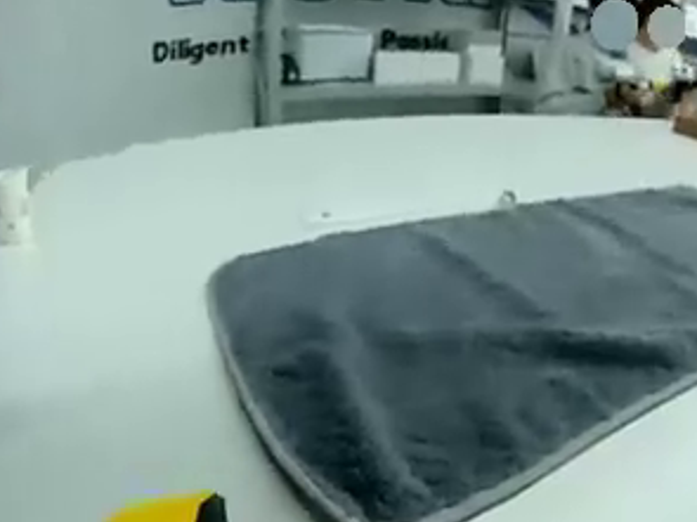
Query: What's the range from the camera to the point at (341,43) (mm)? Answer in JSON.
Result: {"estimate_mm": 2311}
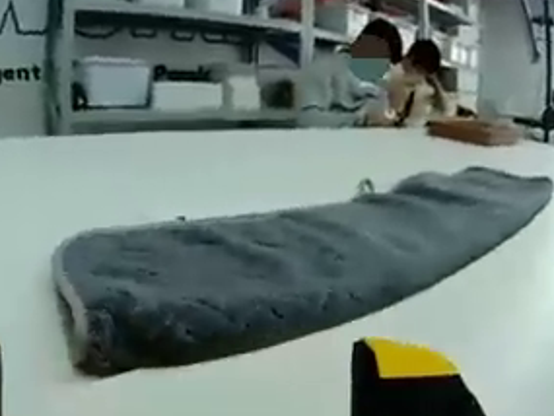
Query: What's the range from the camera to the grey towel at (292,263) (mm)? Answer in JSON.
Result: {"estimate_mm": 286}
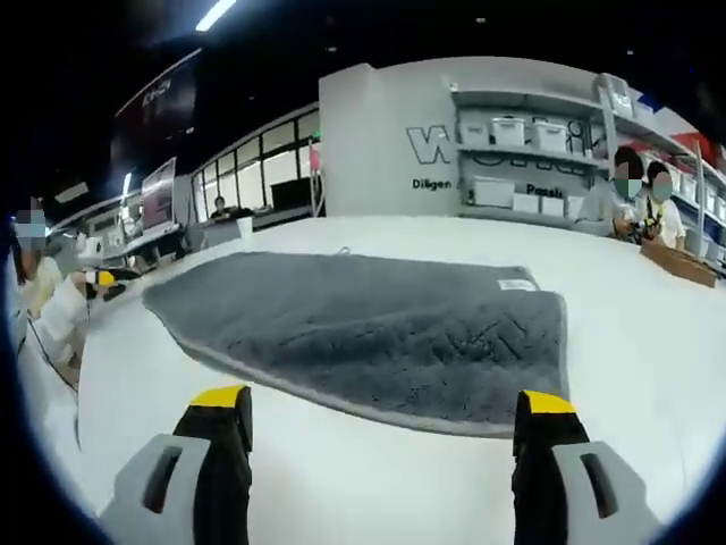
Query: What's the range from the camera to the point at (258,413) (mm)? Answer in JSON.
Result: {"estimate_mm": 136}
